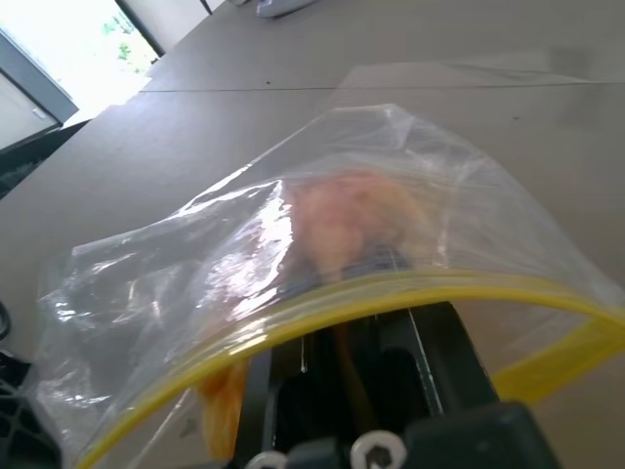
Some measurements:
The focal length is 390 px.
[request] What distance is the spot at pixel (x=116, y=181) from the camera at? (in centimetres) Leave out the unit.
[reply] 37.0
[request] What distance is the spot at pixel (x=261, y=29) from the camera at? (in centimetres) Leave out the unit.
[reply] 51.5
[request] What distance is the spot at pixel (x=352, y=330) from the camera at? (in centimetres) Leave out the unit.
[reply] 6.7
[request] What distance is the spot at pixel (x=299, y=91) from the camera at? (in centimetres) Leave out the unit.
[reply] 34.3
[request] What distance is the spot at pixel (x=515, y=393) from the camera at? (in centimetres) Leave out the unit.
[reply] 10.3
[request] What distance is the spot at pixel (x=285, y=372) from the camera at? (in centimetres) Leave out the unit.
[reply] 6.2
